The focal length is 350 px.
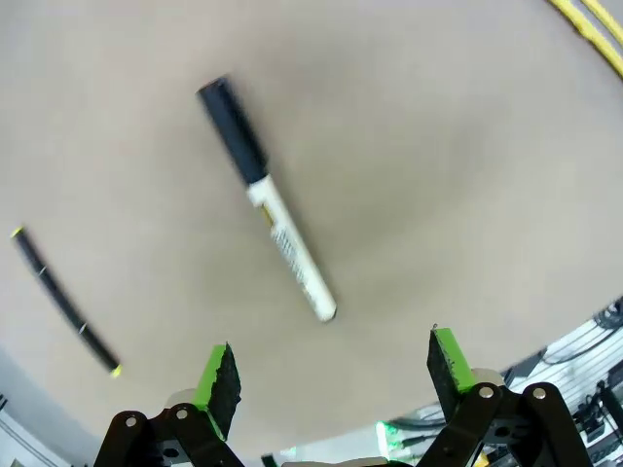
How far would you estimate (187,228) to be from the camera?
183 millimetres

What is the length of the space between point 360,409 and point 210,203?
0.19 meters

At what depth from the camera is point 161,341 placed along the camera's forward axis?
223 millimetres

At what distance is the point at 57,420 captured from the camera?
2.01 meters

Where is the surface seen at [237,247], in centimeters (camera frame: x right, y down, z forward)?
(-3.9, 0.7, 18.7)

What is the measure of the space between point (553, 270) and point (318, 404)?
192 mm

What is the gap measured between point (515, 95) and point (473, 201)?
0.06 m

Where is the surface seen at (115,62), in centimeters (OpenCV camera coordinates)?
(-9.8, -8.7, 14.5)

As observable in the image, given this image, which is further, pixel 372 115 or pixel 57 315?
pixel 57 315

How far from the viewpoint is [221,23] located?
138mm

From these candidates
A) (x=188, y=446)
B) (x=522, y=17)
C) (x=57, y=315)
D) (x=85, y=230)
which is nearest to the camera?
(x=188, y=446)

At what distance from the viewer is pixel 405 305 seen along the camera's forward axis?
201 mm

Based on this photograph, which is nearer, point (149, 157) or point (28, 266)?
point (149, 157)

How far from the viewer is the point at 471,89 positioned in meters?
0.15

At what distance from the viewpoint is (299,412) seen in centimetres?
25.1

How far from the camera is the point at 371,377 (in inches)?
9.09

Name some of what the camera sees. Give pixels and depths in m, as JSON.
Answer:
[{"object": "black cap", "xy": [234, 131], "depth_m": 0.150}]

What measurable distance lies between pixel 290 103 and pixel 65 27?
13.6 cm
